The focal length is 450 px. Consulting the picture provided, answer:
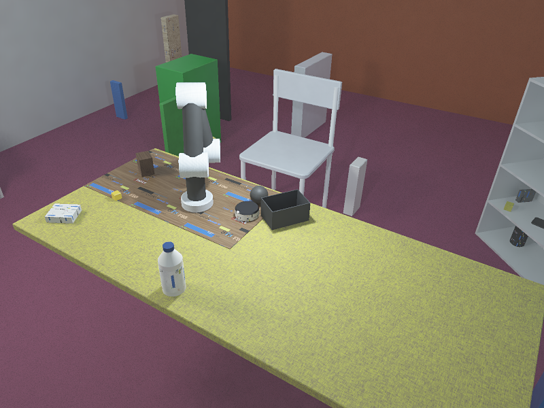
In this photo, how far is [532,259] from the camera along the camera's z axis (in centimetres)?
253.9

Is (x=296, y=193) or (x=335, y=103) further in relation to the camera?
(x=335, y=103)

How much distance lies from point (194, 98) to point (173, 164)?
45.8 cm

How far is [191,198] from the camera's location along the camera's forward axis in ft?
5.172

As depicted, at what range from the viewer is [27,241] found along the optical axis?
102.19 inches

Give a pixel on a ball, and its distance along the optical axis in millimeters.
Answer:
[258, 194], 1594 millimeters

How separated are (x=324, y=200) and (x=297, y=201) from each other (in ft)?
4.261

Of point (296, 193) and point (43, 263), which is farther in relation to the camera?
point (43, 263)

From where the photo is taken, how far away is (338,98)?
2.499 metres

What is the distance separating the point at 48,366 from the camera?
6.259 ft

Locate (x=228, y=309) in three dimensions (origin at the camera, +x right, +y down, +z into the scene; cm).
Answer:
(-11.8, 28.6, 121.8)

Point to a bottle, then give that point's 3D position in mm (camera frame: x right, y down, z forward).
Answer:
[171,270], at (-269, 180, 1199)

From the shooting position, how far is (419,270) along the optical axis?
53.69 inches

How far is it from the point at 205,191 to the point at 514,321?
3.413ft

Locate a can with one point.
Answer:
(247, 211)

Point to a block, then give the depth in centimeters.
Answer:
(145, 163), 175.2 centimeters

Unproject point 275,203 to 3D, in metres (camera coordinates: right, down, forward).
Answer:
(0.011, -0.001, 1.575)

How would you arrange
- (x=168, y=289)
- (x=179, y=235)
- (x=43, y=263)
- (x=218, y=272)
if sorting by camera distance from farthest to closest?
(x=43, y=263) > (x=179, y=235) > (x=218, y=272) > (x=168, y=289)

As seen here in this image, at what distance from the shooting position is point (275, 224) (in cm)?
150.1

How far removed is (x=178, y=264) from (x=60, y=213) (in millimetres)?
582

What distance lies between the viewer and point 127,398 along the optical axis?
179.7 cm
